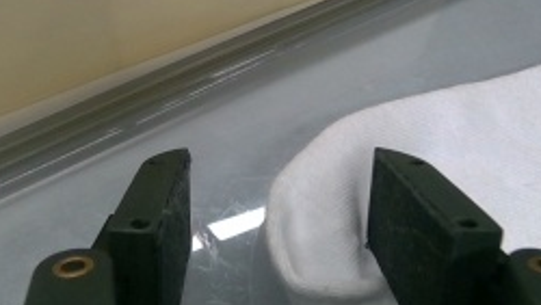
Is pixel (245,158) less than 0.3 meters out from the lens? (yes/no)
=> Yes
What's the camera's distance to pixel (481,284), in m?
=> 0.067 meters
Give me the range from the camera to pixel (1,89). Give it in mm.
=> 116 millimeters
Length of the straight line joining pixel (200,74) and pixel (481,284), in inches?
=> 4.0 inches
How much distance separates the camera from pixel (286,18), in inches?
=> 6.3 inches
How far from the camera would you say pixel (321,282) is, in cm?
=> 9.1 centimeters
